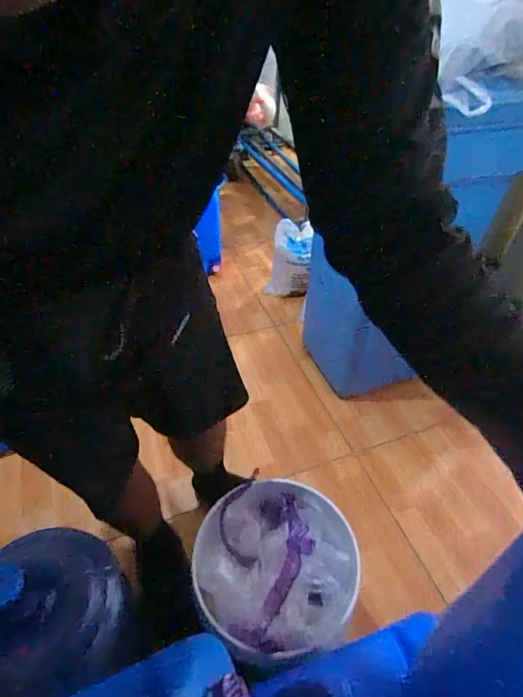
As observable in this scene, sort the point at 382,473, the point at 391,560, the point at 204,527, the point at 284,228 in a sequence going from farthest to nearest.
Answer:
the point at 284,228 > the point at 382,473 > the point at 391,560 > the point at 204,527

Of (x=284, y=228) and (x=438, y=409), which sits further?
(x=284, y=228)

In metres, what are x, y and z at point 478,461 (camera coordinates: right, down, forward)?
(0.594, 0.310, 1.183)

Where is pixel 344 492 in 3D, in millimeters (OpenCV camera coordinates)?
(219, 378, 1138)

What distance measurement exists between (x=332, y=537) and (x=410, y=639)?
0.200m

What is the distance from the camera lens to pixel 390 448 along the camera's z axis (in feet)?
4.051

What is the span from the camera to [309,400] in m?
1.331

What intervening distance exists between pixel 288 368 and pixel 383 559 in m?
0.615

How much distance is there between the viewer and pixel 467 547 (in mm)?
1032

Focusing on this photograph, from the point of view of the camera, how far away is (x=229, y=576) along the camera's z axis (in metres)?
0.730

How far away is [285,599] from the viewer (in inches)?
27.98

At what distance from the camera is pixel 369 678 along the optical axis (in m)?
0.594

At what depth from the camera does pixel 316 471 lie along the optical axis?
3.835 feet

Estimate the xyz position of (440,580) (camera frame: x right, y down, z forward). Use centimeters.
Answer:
(40.5, 52.7, 98.1)

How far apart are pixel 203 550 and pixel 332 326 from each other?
2.490 ft

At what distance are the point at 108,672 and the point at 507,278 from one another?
120.5 centimetres

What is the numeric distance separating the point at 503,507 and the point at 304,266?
0.985 metres

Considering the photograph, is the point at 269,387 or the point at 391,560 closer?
the point at 391,560

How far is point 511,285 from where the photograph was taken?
3.732 feet

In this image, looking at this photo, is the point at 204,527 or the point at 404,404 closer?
the point at 204,527

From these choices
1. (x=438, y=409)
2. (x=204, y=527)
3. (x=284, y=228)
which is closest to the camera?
(x=204, y=527)

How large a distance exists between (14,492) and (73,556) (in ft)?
1.908

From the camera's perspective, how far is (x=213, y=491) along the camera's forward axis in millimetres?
1141
